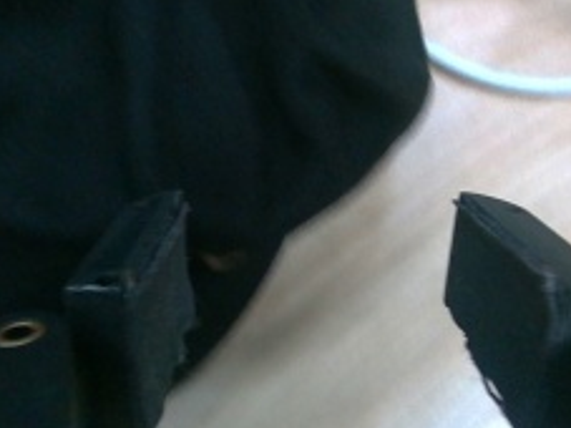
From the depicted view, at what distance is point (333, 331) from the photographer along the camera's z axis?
7.46 inches

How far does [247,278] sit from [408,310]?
0.189ft

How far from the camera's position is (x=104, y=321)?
0.231 feet

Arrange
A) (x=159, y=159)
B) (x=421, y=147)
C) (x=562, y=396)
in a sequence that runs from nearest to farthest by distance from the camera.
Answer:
1. (x=562, y=396)
2. (x=159, y=159)
3. (x=421, y=147)

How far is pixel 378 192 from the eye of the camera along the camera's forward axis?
0.207 meters

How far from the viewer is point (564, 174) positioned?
8.28 inches

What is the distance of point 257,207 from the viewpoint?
0.602 feet

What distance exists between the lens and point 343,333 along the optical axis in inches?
7.46

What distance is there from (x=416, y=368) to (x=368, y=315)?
0.023 meters

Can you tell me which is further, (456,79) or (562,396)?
(456,79)

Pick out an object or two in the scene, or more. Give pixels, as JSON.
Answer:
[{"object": "black cap", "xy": [49, 79]}]

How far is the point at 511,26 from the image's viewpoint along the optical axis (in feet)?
0.753

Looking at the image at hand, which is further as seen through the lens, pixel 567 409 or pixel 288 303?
pixel 288 303

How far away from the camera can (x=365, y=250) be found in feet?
0.654

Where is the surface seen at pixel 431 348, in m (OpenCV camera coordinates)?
(0.050, 0.046, 0.188)

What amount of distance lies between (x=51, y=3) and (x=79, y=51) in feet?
0.063

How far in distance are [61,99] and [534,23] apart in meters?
0.190

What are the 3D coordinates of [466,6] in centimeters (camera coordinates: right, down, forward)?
(7.6, -8.7, 23.1)
